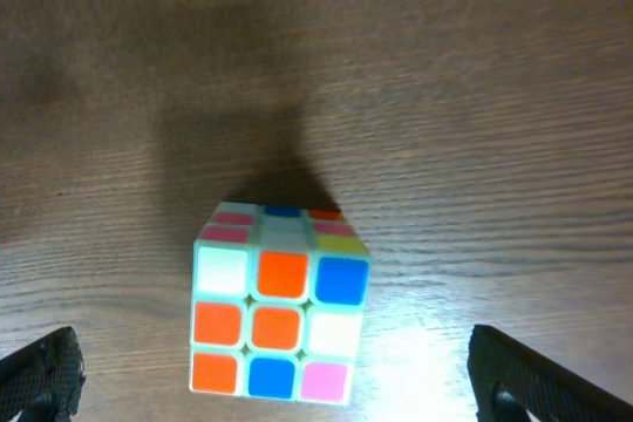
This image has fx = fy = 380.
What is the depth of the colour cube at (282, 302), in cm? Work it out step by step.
Actual size ≈ 5.5 cm
Endpoints: (192, 295), (363, 310)
Size in the image = √((363 - 192)² + (310 - 295)²) = 172 px
Depth = focal length × actual size / size in the image = 380 × 5.5 / 172 = 12.2 cm
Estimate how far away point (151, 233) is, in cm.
17.8
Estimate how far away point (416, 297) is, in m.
0.18
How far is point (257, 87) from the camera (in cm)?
16.1
